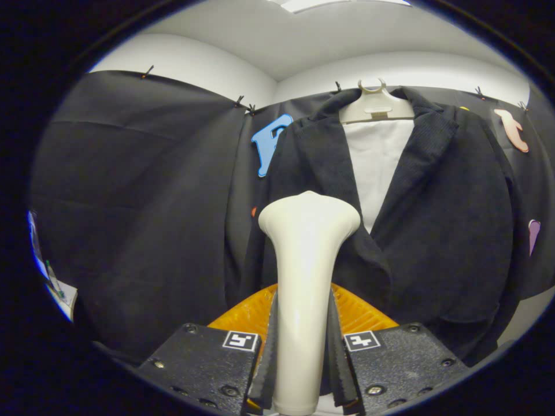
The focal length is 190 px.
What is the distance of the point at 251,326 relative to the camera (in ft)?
0.26

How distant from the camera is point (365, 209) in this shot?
0.654 ft

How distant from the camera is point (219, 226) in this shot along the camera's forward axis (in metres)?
0.81

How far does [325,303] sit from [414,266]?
4.93 inches

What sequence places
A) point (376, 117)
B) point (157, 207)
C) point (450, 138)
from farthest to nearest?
point (157, 207) → point (376, 117) → point (450, 138)

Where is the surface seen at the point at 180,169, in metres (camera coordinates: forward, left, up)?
(0.705, 0.425, 0.186)

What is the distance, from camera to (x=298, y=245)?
123 millimetres

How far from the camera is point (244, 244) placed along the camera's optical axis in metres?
0.84

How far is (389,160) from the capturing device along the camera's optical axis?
19.5 cm

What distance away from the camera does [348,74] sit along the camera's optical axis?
3.944 ft

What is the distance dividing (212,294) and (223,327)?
0.76 metres

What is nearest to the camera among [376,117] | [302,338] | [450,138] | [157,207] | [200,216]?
[302,338]

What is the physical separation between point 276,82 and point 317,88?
2.546 ft

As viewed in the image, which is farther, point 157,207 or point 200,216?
point 200,216

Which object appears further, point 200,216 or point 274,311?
point 200,216

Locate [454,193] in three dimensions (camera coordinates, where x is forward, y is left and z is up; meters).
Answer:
(0.138, -0.197, 0.021)

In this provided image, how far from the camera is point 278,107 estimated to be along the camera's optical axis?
952mm

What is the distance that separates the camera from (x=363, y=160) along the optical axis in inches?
8.61

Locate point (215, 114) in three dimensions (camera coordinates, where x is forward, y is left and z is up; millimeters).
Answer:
(853, 362, 580)

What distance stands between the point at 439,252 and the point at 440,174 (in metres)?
0.10

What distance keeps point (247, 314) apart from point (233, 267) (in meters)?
0.79

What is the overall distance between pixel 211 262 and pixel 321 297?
74.7 centimetres

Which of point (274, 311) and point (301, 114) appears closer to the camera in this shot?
point (274, 311)
